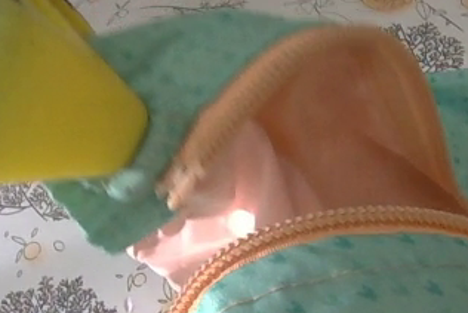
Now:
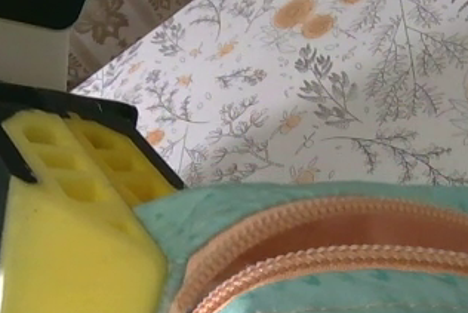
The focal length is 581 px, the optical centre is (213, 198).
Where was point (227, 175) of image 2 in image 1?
hidden
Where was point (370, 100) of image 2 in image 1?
out of view
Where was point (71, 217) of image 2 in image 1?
moved
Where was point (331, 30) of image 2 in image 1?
out of view
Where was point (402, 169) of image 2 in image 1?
hidden
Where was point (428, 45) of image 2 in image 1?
out of view
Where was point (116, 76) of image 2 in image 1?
out of view
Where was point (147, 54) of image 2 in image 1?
out of view
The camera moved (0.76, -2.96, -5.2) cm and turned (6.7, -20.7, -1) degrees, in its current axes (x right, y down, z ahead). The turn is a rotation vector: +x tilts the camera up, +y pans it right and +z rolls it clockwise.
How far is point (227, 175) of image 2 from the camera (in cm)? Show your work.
Same point in image 1: hidden, so can't triangulate
Depth ~ 41.7 cm
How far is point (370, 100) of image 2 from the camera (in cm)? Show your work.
Same point in image 1: out of view, so can't triangulate
Depth ~ 38.7 cm
